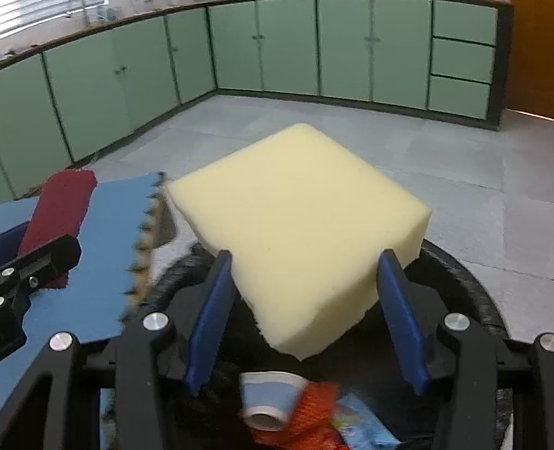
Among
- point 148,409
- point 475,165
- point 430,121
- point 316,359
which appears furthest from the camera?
point 430,121

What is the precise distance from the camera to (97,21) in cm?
182.1

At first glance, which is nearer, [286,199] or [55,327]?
[286,199]

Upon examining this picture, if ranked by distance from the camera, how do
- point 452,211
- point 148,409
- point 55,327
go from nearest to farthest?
point 148,409, point 55,327, point 452,211

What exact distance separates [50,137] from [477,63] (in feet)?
7.816

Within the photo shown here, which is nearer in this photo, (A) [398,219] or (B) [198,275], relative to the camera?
(A) [398,219]

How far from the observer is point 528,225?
0.979 metres

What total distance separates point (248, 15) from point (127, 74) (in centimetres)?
91.3

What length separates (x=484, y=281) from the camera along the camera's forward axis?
85.3cm

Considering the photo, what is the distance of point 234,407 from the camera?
1.217ft

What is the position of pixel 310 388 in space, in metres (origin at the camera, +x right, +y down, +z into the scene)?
(0.040, 0.224, 0.416)

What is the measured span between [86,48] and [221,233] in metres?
1.954

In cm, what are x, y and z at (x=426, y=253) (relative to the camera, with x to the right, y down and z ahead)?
(14.4, 3.1, 30.2)

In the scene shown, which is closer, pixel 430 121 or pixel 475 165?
pixel 475 165

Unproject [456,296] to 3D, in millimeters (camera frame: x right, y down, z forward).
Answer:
(162, 71, 272)

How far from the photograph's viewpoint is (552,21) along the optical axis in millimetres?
1281

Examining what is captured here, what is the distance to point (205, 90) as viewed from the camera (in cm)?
239.9

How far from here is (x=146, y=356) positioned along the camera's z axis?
0.222 feet

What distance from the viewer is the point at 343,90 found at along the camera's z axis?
6.422ft

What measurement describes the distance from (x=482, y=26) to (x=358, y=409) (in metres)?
1.806

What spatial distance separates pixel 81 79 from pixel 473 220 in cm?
203.9

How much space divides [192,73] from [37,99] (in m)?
1.201

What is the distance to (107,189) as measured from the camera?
0.505m
